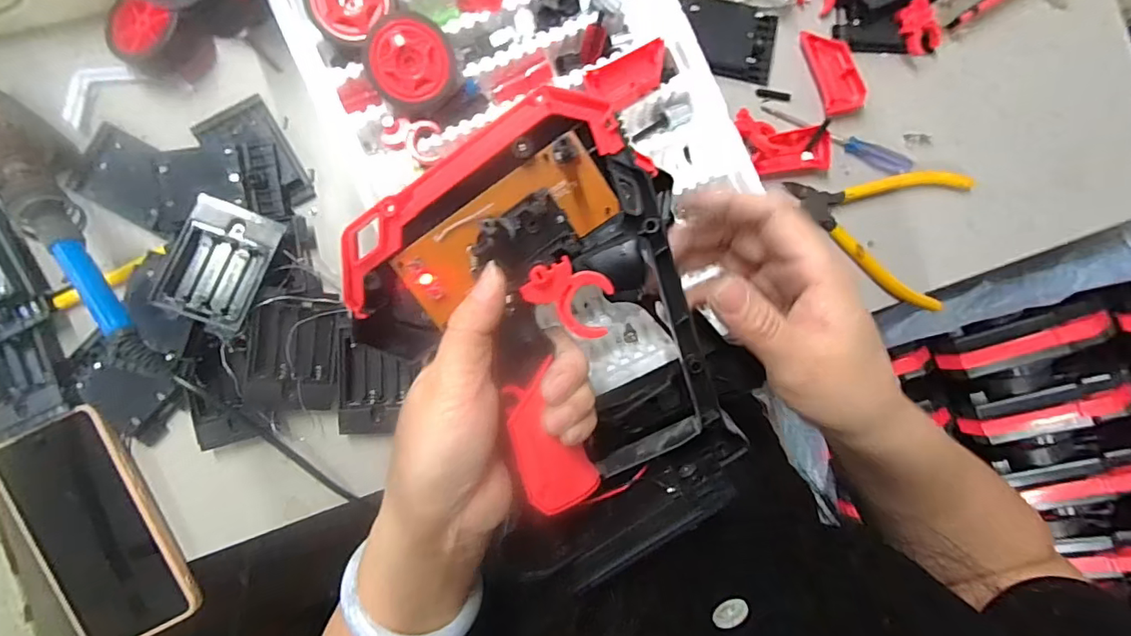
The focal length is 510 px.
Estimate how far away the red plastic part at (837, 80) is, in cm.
39.5
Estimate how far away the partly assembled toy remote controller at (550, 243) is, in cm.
23.2
